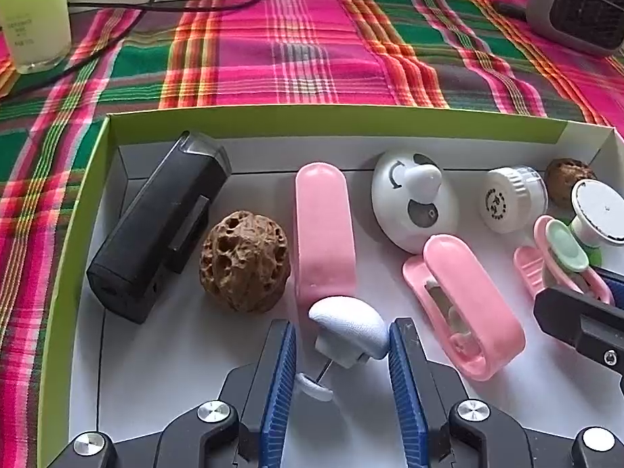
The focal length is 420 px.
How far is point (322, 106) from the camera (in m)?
0.15
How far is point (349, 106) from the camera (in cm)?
15.4
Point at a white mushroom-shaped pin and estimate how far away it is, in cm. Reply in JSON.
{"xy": [346, 328], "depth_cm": 11.1}
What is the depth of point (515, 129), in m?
0.18
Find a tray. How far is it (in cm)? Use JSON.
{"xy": [84, 253], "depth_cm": 11.1}
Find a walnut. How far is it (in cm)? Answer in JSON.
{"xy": [244, 260], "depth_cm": 11.5}
